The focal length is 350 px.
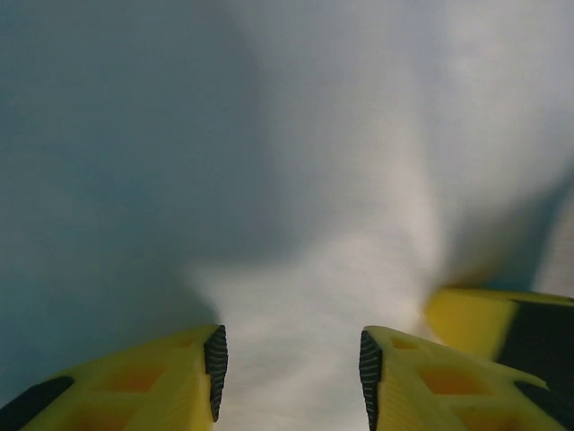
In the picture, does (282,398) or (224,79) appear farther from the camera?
(282,398)

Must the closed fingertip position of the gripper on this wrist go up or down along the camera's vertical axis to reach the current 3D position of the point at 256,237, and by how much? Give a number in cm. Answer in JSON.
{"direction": "up", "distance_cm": 2.7}

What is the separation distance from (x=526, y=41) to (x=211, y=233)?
160mm

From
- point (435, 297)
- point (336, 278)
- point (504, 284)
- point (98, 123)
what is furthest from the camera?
point (504, 284)

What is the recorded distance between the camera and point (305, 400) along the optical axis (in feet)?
0.486

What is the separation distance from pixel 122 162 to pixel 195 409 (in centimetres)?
6.4

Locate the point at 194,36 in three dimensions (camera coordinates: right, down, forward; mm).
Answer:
(-25, -47, 92)

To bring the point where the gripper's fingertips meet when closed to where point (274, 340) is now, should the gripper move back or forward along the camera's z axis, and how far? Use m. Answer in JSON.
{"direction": "forward", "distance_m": 0.038}

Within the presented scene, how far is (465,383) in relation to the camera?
67mm

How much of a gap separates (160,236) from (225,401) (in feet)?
0.223

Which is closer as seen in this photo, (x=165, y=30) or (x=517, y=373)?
(x=517, y=373)

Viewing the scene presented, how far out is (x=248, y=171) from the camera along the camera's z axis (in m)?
0.108

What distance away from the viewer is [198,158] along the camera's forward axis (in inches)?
3.97

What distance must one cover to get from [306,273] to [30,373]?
3.47 inches

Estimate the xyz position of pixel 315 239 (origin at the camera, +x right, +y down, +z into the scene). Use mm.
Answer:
(10, 9, 126)

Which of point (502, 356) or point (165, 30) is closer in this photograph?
point (165, 30)

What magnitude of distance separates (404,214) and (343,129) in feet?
0.155

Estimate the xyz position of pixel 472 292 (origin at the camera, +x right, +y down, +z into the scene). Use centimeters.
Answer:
(8.4, 3.5, 15.7)

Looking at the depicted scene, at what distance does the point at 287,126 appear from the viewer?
4.30 inches

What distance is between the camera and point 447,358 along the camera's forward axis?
0.230ft

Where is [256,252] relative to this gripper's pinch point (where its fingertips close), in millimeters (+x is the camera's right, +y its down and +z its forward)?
(-12, -22, 24)

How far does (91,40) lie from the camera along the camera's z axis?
0.273ft

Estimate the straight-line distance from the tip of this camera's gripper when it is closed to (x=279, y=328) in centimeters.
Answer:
3.9

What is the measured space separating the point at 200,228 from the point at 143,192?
20 mm

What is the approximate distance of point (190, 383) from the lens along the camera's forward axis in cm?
6.4

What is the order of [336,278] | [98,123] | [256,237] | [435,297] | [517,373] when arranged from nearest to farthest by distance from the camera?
[517,373] < [98,123] < [256,237] < [336,278] < [435,297]

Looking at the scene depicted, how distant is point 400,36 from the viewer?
0.120 m
